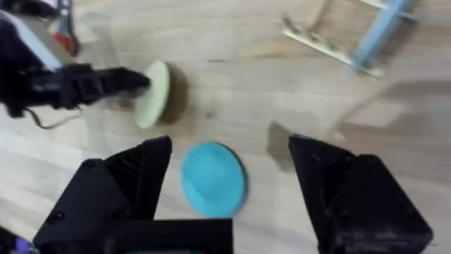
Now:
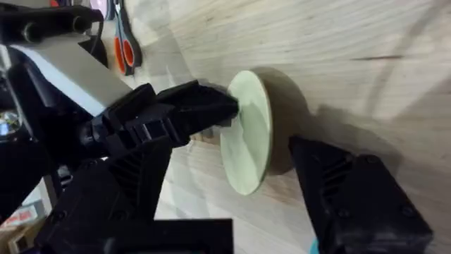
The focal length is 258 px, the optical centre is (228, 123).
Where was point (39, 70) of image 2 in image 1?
[16, 32]
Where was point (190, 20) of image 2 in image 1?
[125, 31]
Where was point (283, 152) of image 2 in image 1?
[173, 109]
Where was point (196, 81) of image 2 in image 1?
[123, 67]
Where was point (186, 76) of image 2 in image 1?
[115, 64]
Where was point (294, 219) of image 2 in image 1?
[175, 149]
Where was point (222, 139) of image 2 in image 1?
[138, 103]
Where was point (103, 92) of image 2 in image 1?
[60, 58]
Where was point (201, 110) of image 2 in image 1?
[128, 77]
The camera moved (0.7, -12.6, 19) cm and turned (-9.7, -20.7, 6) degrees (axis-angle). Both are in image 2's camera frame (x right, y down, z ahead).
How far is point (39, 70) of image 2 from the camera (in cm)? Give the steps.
Match in image 1: (16, 32)
Lens distortion: small
With the camera's turn undone = (16, 32) rotated by (9.7, 20.7, -6) degrees = (124, 19)
Shift in x = 124 - 39 = 85 px
Pixels from centre = 124 - 228 = -104 px
Depth = (focal length · move right - pixels from centre · move ahead) / shift = (258 · 0.7 - (-104) · 19) / 85 = (180.6 - (-1976)) / 85 = 2156.6 / 85 = 25.4 cm
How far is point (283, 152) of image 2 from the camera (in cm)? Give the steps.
Match in image 1: (173, 109)
Lens distortion: small
With the camera's turn undone = (173, 109) rotated by (9.7, 20.7, -6) degrees = (264, 65)
Shift in y = 65 - 152 = -87 px
Pixels from centre = 65 - 123 = -58 px
Depth = (focal length · move down - pixels from centre · move ahead) / shift = (258 · (-12.6) - (-58) · 19) / (-87) = (-3250.8 - (-1102)) / (-87) = -2148.8 / (-87) = 24.7 cm
